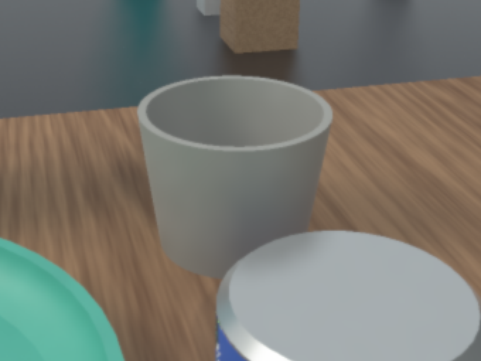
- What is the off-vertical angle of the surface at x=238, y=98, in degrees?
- ~7°
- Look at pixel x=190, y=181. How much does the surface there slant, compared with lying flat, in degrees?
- ~82°
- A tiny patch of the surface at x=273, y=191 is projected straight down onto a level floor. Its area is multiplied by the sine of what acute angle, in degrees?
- ~8°
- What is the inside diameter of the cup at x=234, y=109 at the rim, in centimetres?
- ~7.2 cm
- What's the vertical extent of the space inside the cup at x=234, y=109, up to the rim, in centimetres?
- ~5.5 cm
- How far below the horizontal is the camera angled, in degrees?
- ~27°
